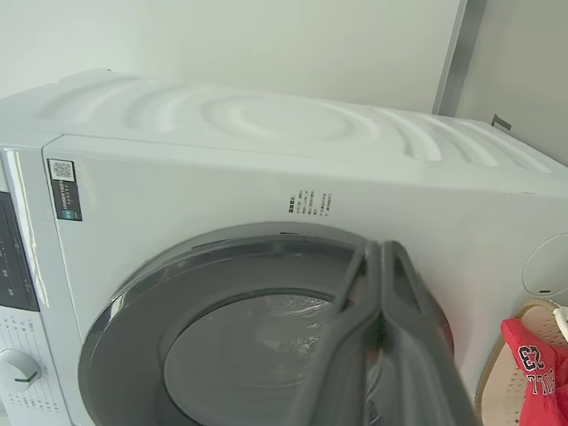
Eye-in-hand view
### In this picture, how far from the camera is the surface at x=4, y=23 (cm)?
83.7 centimeters

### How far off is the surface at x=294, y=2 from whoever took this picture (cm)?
80.6 centimeters

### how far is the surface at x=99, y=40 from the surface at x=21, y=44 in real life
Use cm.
14.3 centimeters

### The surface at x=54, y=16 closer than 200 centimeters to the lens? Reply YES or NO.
YES

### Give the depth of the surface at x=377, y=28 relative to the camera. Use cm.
80.6 centimeters

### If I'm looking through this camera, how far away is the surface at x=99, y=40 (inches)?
33.7 inches

